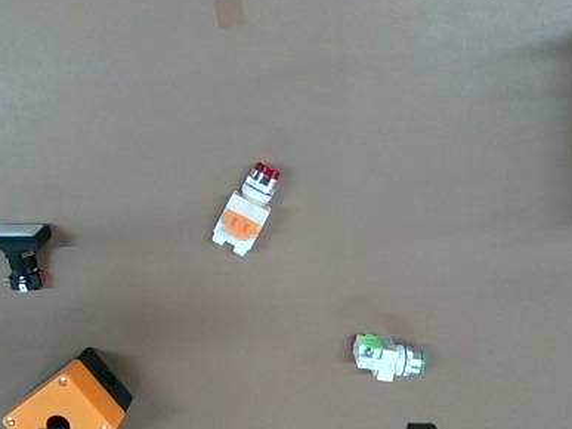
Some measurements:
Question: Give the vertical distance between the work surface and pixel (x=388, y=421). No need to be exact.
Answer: Its height is 0 inches.

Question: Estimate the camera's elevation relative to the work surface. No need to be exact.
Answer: It's 21 inches up.

